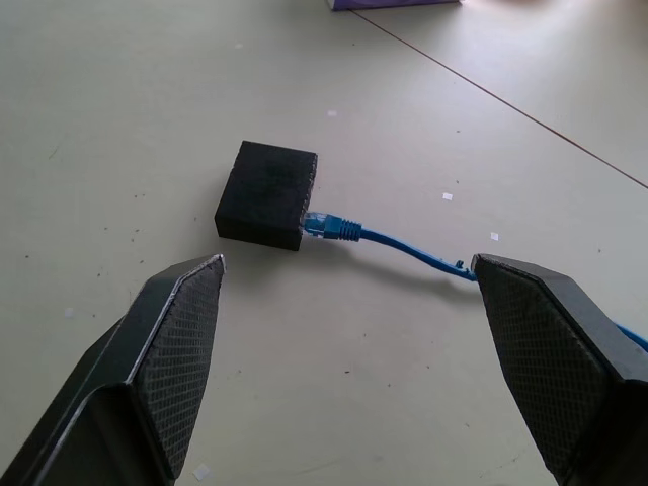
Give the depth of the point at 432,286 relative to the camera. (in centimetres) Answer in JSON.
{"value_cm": 20.7}

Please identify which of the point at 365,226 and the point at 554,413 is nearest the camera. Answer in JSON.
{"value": "point at 554,413"}

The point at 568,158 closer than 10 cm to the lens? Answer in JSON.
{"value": false}

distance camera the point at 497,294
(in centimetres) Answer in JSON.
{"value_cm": 9.1}

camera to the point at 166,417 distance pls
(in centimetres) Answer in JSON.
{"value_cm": 6.5}

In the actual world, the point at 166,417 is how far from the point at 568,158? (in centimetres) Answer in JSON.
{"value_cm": 30.0}

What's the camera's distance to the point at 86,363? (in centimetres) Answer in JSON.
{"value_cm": 6.0}

